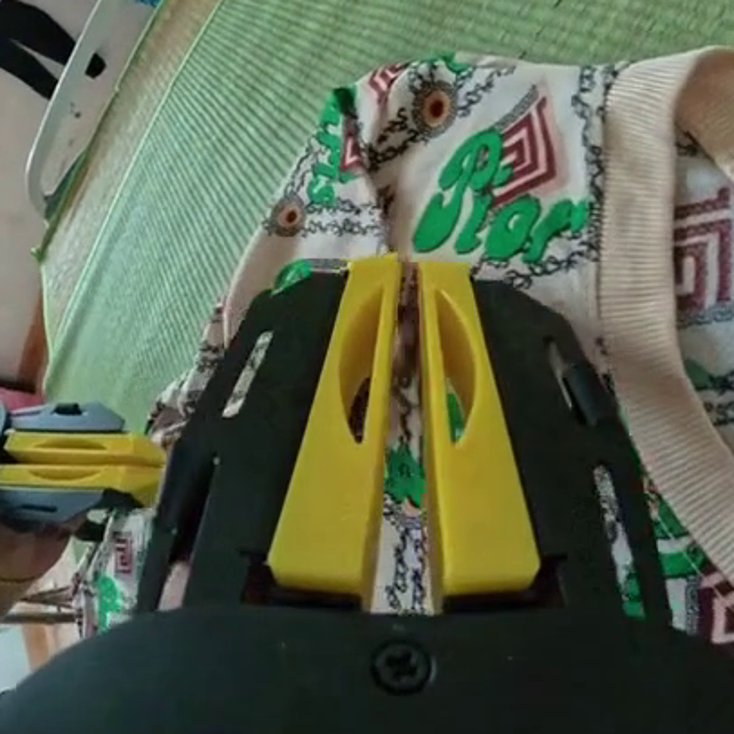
**Please report the distance between the lens and the spot at pixel <445, 109>. (in millimeters) Number only.**
213

**How far is the spot at pixel <333, 566> to the spot at pixel <221, 214> (millimeters)? Number only.**
359

**Next: depth of the spot at pixel <658, 261> minus depth of the spot at pixel <333, 566>. (in millimeters) Number only.**
75

**How far back from the lens is the spot at pixel <704, 214> (millimeters)? Number only.**
131

**What distance separates the spot at pixel <254, 73> from the camera (millimeters)? Number only.**
377

**Find the distance between the spot at pixel <221, 214> and the camera. (in millimeters) Number only.**
376

